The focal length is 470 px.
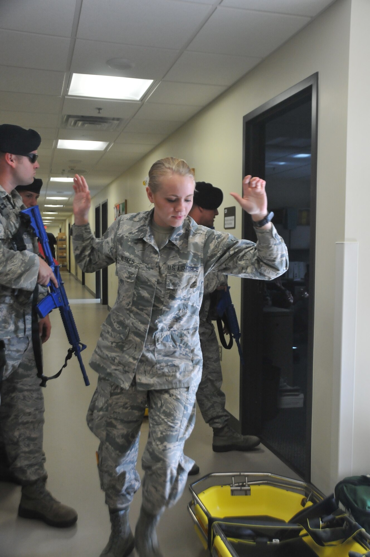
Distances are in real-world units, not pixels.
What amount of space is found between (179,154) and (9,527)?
399cm

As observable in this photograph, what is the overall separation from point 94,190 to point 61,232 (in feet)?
53.6

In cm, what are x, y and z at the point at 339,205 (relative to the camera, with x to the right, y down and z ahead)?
(78, -37, 235)

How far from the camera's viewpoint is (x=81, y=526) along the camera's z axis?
7.37 feet

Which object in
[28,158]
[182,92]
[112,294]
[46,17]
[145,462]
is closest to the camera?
[145,462]

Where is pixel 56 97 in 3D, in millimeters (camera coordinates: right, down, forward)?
(-1154, -1618, 4180)

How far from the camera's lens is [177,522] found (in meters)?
2.31

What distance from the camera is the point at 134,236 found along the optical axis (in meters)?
1.86

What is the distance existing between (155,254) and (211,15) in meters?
1.58

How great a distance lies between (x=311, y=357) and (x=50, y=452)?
5.86 ft

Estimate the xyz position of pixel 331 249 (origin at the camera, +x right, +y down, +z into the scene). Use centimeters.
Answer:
(76, -15, 242)

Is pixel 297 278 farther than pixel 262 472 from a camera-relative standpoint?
Yes

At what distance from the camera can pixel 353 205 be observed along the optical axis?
232cm

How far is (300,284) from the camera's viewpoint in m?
4.02

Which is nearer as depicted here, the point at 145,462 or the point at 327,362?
the point at 145,462

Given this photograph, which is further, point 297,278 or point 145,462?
point 297,278

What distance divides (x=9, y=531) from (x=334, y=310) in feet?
6.24

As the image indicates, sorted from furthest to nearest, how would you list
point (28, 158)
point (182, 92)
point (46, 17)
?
point (182, 92) > point (46, 17) > point (28, 158)

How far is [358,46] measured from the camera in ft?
7.48

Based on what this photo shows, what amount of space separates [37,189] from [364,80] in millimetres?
2136

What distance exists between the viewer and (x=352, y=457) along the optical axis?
2387 millimetres

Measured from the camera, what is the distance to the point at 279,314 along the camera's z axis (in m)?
3.81

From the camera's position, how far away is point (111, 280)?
951 cm
